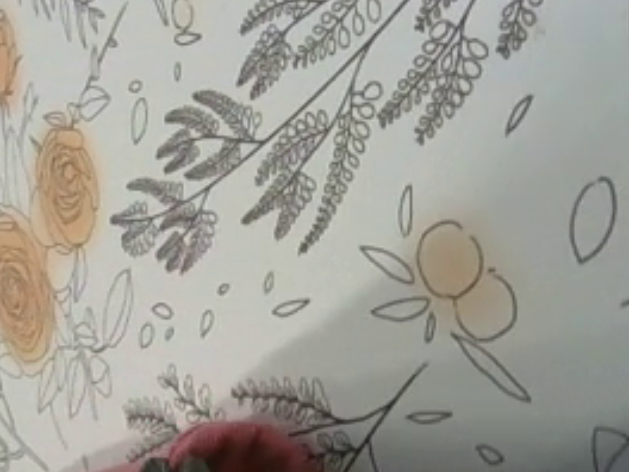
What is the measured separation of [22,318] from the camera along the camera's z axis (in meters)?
0.227

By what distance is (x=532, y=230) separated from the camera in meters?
0.117

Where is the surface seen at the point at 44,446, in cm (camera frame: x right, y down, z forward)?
(-6.9, 5.3, 22.8)

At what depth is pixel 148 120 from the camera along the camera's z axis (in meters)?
0.174

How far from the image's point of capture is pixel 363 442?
0.468 ft

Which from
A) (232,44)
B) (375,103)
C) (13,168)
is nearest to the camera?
(375,103)

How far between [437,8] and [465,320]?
4.0 cm

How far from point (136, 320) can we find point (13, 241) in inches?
2.24

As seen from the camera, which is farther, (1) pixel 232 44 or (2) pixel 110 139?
(2) pixel 110 139

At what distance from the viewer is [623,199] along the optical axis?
4.27 inches

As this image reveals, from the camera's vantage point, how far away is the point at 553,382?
11.7 centimetres

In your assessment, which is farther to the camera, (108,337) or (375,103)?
(108,337)

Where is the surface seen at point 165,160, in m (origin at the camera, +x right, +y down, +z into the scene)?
(-0.027, -0.014, 0.172)

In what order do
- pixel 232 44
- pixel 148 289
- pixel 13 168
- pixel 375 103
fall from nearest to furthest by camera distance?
pixel 375 103 < pixel 232 44 < pixel 148 289 < pixel 13 168

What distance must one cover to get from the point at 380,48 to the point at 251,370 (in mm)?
59

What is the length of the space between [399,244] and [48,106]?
10.3 cm

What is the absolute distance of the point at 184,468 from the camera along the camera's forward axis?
135 mm

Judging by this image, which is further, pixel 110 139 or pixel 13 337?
pixel 13 337

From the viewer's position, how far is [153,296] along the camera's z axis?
0.181 meters

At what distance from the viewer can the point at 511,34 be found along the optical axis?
4.60 inches

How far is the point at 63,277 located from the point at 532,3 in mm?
129

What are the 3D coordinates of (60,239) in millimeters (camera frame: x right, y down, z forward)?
(-57, 1, 206)
